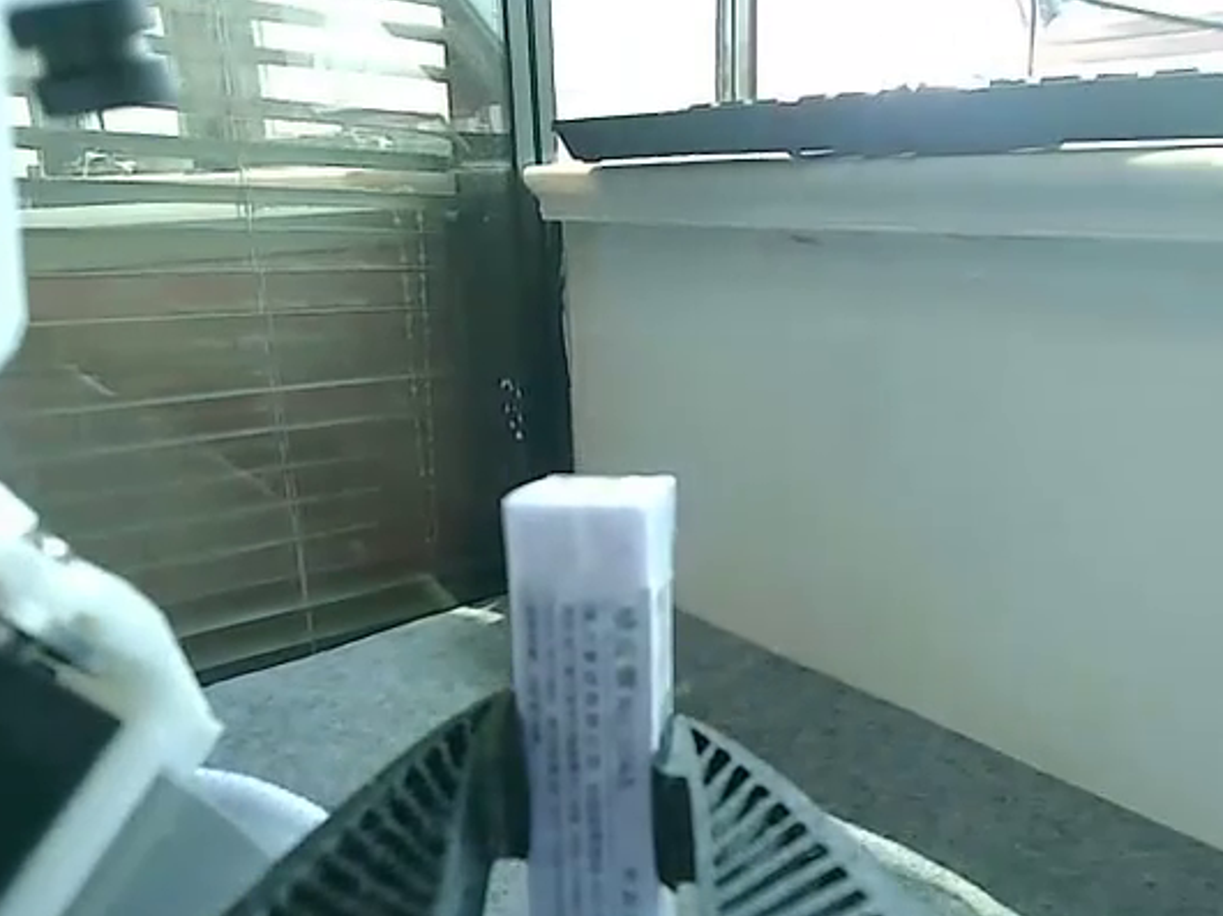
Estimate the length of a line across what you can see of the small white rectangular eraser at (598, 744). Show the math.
Real size ~ 1.6 cm
Endpoints: (524, 744), (663, 744)
Apparent size = 663 - 524 = 139 px
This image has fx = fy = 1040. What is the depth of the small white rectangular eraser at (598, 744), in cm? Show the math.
Distance = focal length * real size / apparent size = 1040 * 1.6 / 139 = 12.0 cm
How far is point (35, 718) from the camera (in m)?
0.090
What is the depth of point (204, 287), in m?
0.558
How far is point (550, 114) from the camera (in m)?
0.612
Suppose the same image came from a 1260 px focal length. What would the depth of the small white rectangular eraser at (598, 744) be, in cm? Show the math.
Distance = focal length * real size / apparent size = 1260 * 1.6 / 139 = 14.5 cm
